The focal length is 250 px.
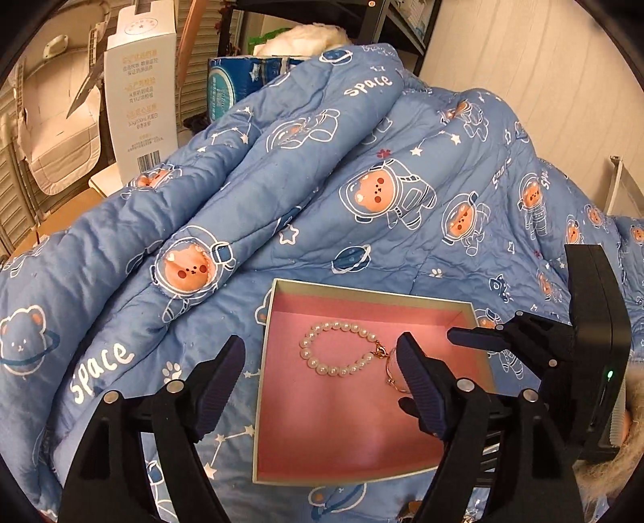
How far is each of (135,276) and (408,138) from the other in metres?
0.33

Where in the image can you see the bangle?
(391, 376)

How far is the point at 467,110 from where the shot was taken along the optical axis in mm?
235

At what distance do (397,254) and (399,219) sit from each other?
45 mm

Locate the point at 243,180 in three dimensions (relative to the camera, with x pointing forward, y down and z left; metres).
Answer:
(0.204, -0.082, 0.070)

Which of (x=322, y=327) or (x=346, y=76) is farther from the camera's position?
(x=346, y=76)

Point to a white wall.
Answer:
(523,60)

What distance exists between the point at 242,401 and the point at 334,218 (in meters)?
0.19

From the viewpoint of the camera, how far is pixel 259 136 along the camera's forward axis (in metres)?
0.27

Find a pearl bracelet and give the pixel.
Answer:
(334,367)

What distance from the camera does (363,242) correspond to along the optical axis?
27.7cm

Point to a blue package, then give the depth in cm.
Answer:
(234, 88), 30.5 cm

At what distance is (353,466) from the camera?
0.15 metres

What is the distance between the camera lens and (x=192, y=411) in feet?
0.20

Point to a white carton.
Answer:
(140, 101)

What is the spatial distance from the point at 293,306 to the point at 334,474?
15.0 cm

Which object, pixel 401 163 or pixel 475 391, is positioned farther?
pixel 401 163

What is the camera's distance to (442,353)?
23.1 centimetres

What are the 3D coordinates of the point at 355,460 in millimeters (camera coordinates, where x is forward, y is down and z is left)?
(152, 149, -27)

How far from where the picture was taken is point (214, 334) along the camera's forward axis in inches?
7.48

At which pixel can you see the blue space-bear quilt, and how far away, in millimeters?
[362,201], 245 millimeters

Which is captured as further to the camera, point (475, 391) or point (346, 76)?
point (346, 76)

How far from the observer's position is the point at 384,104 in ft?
0.81
